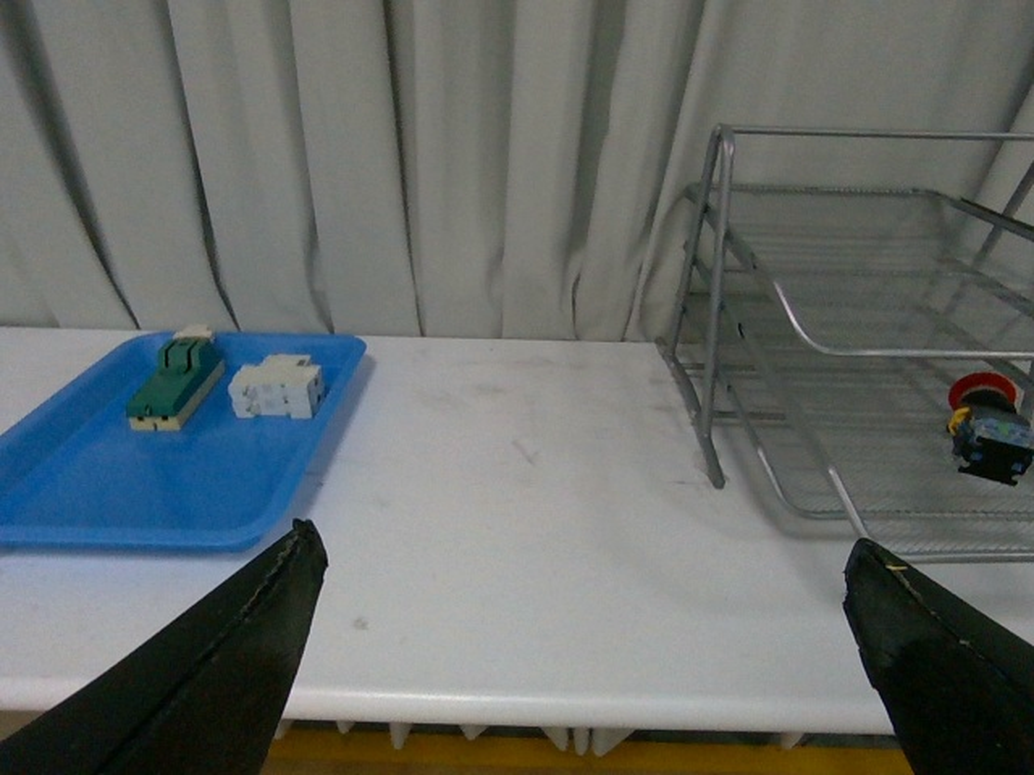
> If a tool sweeps the button seen at <986, 430> leftward in the camera image, does the button seen at <986, 430> get closer to the green-topped cream block seen at <176, 383>?
yes
> If I push the white blocky component from its left side, will it move toward the centre or away from the centre of the photo?
toward the centre
> Suppose one were moved onto the camera's line of sight to the other, both keeping their distances. Which of the button seen at <986, 430> or the green-topped cream block seen at <176, 383> would do the blocking?
the button
> In this frame rotated by 180 degrees, is the white blocky component to the right or left of the button seen at <986, 430>?
right
